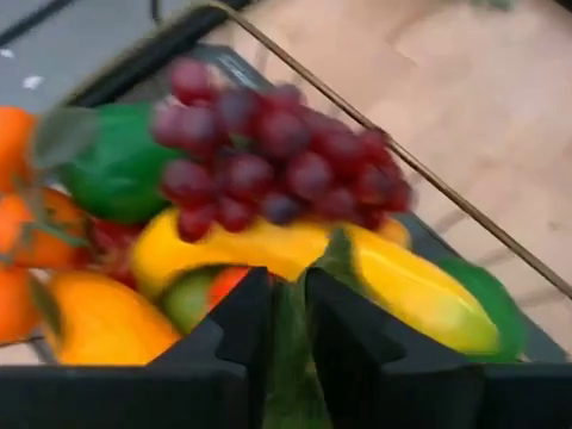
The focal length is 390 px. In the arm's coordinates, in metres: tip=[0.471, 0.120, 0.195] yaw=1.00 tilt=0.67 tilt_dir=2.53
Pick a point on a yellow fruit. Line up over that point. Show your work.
Yellow fruit: at (260, 243)
Spot straight below the gripper: (256, 324)
Gap right in the image ≈ -0.004 m
Gap up in the image ≈ 0.028 m
Image right, in the arm's axes = (cos(yaw), sin(yaw)) = (cos(1.00), sin(1.00)) = (0.540, 0.841)
Image up, in the arm's axes = (-sin(yaw), cos(yaw)) = (-0.841, 0.540)
Move = gap right × image right + gap up × image up = -0.004 × (0.540, 0.841) + 0.028 × (-0.841, 0.540) = (-0.026, 0.012) m
Target = tip + move = (0.471, 0.120) + (-0.026, 0.012) = (0.445, 0.132) m
Distance to move = √((-0.026)² + 0.012²) = 0.029 m
Already lined up (within 0.02 m)? 0.029 ≥ 0.02, so no
